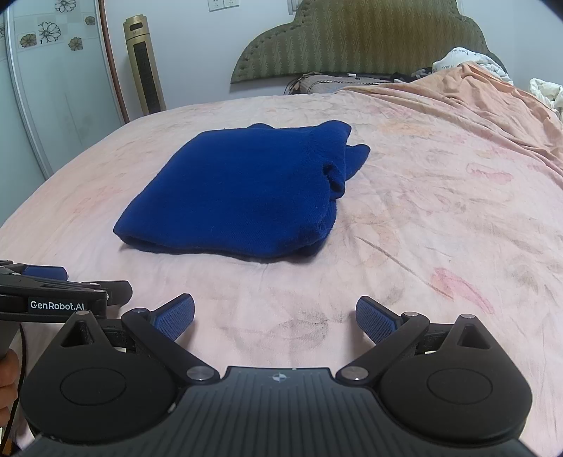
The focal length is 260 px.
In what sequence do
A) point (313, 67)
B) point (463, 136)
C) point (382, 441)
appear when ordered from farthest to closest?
point (313, 67), point (463, 136), point (382, 441)

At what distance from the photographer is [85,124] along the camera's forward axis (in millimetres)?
983

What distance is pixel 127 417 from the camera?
0.124ft

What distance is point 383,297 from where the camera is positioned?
6.41 inches

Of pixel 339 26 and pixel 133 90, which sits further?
pixel 133 90

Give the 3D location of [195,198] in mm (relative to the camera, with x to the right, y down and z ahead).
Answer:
(-77, -34, 229)

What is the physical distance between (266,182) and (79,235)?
0.250 meters

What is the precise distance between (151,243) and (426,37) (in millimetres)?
1795

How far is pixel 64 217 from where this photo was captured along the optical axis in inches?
12.00

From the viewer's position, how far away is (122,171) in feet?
1.310

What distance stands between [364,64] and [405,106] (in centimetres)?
101.0

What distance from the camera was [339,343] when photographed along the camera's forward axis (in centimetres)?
14.2

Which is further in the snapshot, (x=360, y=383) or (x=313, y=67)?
(x=313, y=67)

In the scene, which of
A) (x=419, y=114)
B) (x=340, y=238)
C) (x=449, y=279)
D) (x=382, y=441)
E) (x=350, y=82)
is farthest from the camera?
(x=350, y=82)

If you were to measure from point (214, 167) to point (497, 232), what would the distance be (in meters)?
0.290

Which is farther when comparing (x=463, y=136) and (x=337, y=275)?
(x=463, y=136)

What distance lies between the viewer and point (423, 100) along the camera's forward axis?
48.3cm

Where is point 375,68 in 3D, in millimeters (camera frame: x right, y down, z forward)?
(564, -980, 1240)

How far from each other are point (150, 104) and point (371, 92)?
3.613ft

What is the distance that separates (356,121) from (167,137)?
15.39 inches

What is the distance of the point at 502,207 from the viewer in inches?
8.31

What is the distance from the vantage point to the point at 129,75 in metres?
1.181

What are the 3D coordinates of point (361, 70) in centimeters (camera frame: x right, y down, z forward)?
(47.6, -95.6, 125.6)
